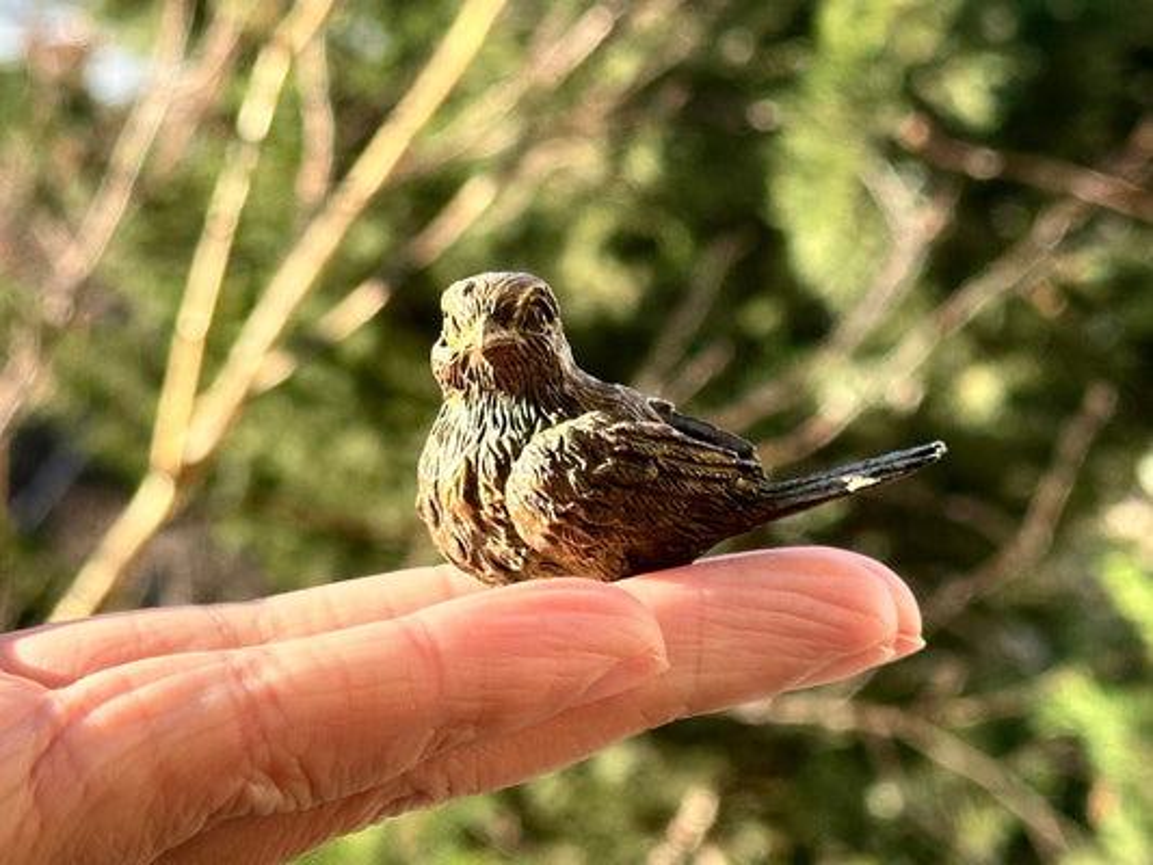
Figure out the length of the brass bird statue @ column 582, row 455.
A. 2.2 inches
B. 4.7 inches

A. 2.2 inches

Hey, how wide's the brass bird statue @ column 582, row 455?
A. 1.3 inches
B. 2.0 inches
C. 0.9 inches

C. 0.9 inches

